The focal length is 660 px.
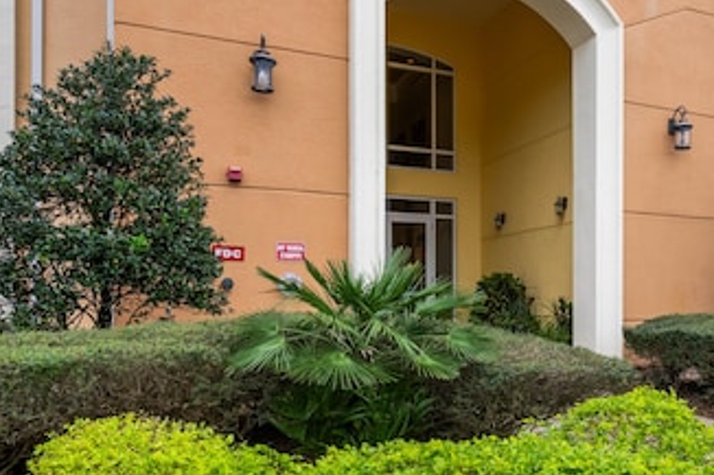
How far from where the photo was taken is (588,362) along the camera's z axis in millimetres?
4263

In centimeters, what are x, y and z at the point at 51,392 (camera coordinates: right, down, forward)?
(-154, 82, 377)

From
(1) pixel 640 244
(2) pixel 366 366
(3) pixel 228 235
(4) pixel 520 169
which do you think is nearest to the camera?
(2) pixel 366 366

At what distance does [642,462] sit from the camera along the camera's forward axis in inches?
98.5

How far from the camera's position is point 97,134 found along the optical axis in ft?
18.3

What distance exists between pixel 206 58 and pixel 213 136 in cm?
80

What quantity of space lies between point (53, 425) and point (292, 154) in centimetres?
422

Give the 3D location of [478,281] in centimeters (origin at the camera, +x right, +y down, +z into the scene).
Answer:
(222, 79, 1173)

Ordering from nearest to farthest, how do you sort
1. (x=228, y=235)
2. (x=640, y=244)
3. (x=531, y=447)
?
(x=531, y=447)
(x=228, y=235)
(x=640, y=244)

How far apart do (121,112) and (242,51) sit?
208 centimetres

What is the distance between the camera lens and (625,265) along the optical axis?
8324 mm

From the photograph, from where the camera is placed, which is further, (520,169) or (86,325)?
(520,169)

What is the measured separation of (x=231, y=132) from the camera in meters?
7.29

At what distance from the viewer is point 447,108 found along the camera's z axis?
12645mm

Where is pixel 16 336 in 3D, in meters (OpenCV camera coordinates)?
(-2.05, 0.63, 4.56)

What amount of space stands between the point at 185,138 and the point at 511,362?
3.69 metres

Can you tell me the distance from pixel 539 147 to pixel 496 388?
23.9ft

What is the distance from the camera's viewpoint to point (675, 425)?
3.17 m

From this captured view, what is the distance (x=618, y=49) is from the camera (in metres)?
8.56

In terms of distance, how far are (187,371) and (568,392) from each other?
91.5 inches

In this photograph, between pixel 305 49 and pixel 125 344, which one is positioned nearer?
pixel 125 344

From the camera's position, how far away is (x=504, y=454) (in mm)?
2793
